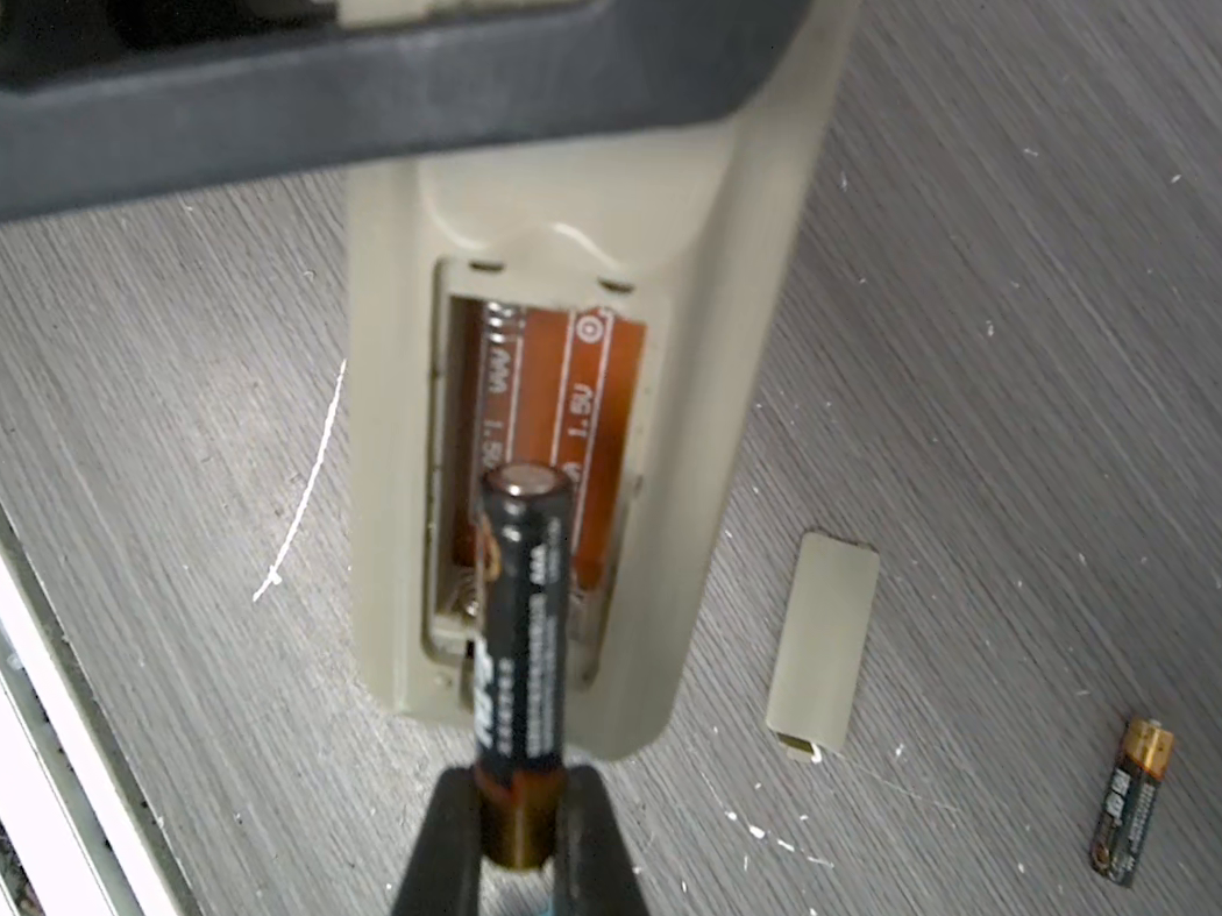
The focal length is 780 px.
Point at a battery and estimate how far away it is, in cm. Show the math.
Location: (1144, 751)
Edges: (1107, 877), (1154, 720)
Size in pixels = sqrt((1154 - 1107)^2 + (877 - 720)^2) = 164 px
Physical size: about 4.3 cm
Distance from the camera = focal length * physical size / size in pixels = 780 * 4.3 / 164 = 20.5 cm
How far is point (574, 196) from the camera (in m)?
0.07
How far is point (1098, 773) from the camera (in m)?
0.23
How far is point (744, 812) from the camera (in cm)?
23.8
